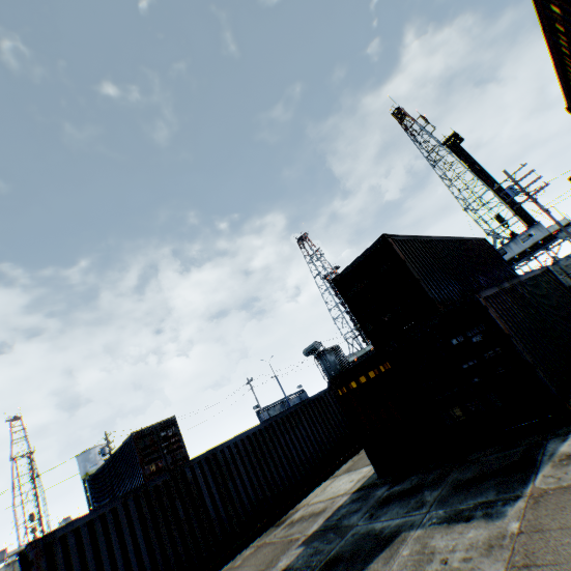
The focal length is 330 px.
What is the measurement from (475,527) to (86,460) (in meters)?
57.2

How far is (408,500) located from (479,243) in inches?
582

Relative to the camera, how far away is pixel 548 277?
592 inches

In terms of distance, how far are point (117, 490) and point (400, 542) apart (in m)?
21.5

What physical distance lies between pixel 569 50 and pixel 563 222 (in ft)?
137

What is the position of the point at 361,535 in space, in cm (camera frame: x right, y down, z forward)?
(152, 505, 698)

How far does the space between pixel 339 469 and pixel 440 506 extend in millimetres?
8328

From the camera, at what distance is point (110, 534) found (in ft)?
29.0

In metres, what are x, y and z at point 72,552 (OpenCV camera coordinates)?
(-5.24, 6.52, 8.25)

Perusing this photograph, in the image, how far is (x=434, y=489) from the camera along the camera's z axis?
7187 mm

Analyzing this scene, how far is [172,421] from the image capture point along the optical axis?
790 inches

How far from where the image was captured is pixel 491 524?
5001mm

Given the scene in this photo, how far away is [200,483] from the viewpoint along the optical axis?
1077cm

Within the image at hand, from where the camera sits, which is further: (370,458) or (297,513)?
(297,513)

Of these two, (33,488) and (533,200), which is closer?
(533,200)

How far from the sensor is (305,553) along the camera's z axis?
7599mm

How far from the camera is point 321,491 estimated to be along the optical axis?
39.6 feet

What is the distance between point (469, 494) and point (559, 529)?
212cm

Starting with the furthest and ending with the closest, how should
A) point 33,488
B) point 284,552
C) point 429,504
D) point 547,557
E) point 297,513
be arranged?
point 33,488 → point 297,513 → point 284,552 → point 429,504 → point 547,557

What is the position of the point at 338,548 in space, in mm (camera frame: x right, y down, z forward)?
(1057, 5307, 6954)

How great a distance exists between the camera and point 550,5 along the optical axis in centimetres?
465

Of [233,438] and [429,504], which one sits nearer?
[429,504]

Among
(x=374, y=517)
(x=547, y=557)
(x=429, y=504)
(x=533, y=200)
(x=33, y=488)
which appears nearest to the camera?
(x=547, y=557)
